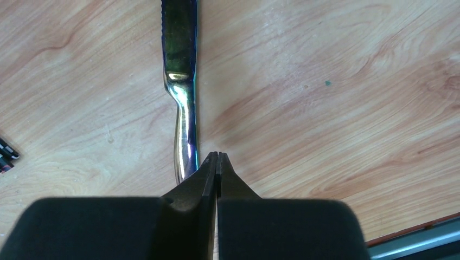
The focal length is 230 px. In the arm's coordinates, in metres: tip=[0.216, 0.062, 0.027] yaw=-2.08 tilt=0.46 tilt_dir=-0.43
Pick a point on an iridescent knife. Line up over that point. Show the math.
Iridescent knife: at (179, 10)
Spot straight below the gripper: (220, 148)
Offset right in the image ≈ -0.020 m
Offset up in the image ≈ 0.086 m
Image right, in the arm's axes = (cos(yaw), sin(yaw)) = (cos(-2.08), sin(-2.08)) = (-0.487, -0.873)
Image up, in the arm's axes = (-sin(yaw), cos(yaw)) = (0.873, -0.487)
Move = offset right × image right + offset up × image up = -0.020 × (-0.487, -0.873) + 0.086 × (0.873, -0.487) = (0.085, -0.024) m
Goal = tip + move = (0.216, 0.062) + (0.085, -0.024) = (0.301, 0.038) m
Distance to move = √(0.085² + (-0.024)²) = 0.088 m
Lined up already (within 0.02 m)? 0.088 ≥ 0.02, so no
